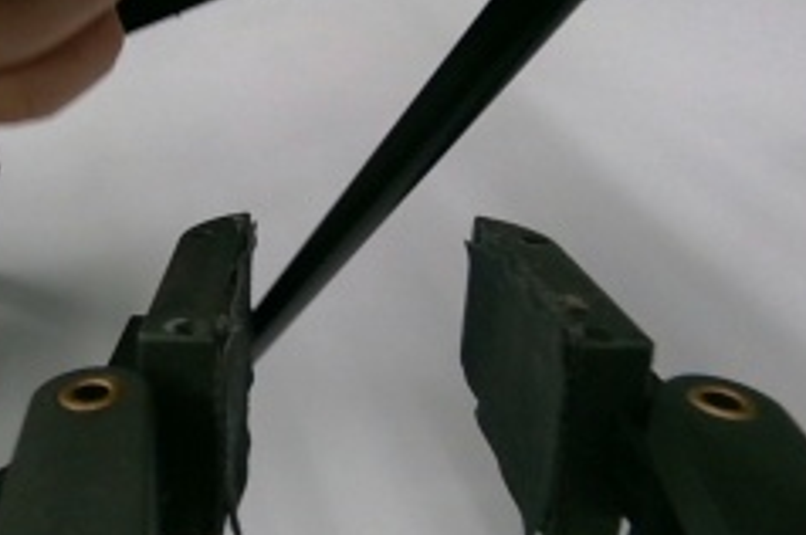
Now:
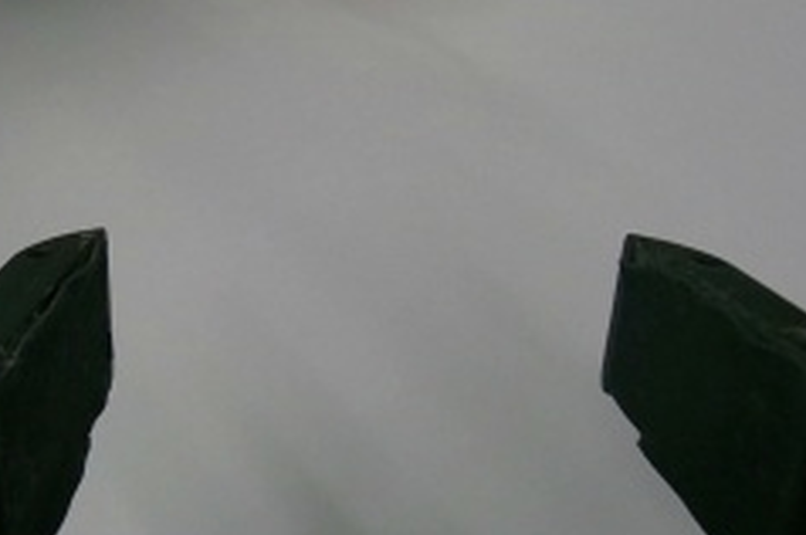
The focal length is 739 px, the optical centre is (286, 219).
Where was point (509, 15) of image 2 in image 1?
out of view
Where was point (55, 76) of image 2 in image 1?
hidden
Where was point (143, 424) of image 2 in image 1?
out of view
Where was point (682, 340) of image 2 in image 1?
on the gripper
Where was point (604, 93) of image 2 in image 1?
out of view
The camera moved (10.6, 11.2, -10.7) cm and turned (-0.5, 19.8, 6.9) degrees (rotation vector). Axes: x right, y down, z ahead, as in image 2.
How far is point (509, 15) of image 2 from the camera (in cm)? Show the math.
Match in image 1: out of view, so can't triangulate
Depth by eye ≈ 29.4 cm
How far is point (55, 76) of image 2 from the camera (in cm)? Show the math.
Match in image 1: hidden, so can't triangulate
Depth by eye ≈ 30.8 cm
